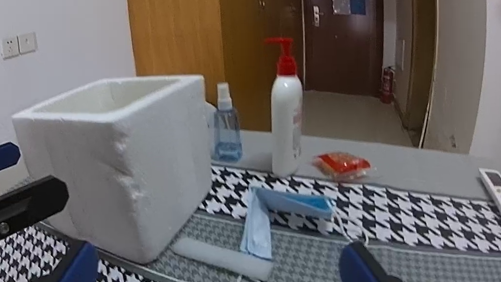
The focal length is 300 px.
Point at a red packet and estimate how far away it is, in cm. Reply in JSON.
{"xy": [343, 165], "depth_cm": 40.5}
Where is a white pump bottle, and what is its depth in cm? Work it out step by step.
Position in the image: (285, 119)
Edges: (283, 37), (289, 175)
Apparent size = √((289 − 283)² + (175 − 37)²) = 138 px
Physical size ≈ 19.6 cm
Depth = focal length × physical size ÷ apparent size = 300 × 19.6 ÷ 138 = 42.6 cm
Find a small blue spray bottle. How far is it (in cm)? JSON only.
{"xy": [227, 131], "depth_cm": 48.0}
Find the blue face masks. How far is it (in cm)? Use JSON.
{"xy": [259, 228], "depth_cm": 31.2}
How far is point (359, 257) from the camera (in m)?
0.09
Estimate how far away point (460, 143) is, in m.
1.10
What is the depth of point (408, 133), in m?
2.34
